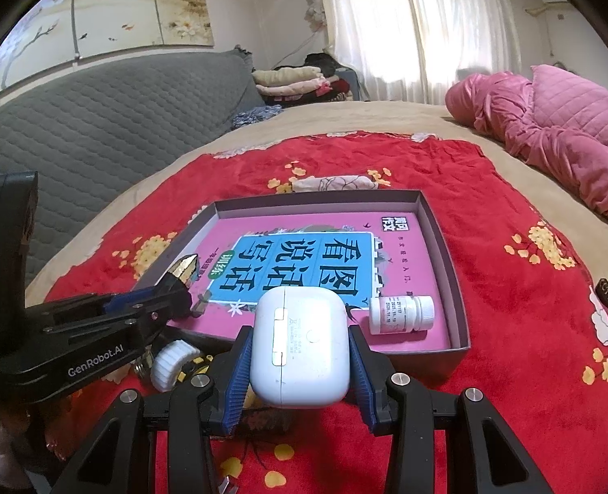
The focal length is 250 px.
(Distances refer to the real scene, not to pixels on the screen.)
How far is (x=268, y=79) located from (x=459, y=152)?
1657 mm

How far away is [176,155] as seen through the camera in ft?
3.069

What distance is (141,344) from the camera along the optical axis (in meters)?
0.102

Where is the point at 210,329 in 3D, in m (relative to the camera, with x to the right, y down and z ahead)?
(-0.084, 0.073, 0.204)

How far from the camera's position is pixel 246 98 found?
1.458 m

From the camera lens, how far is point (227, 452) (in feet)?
0.392

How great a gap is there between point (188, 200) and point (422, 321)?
469 millimetres

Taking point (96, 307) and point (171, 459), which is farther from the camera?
point (96, 307)

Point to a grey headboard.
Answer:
(104, 131)

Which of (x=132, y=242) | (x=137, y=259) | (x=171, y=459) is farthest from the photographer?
(x=132, y=242)

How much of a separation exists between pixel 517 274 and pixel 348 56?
2794mm

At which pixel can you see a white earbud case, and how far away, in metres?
(301,346), 0.095 metres

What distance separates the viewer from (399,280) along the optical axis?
0.701ft

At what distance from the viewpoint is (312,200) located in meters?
0.335

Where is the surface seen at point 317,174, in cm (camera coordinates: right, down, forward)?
(2.5, -13.1, 44.2)

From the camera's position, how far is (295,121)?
1.060 m

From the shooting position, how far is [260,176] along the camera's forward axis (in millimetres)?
459

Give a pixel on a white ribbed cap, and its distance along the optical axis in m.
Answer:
[169, 365], 0.143 m

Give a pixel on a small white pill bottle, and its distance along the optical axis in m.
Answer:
[401, 314], 0.156 m

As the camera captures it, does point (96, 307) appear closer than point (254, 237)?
Yes

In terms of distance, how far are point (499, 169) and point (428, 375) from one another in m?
0.543
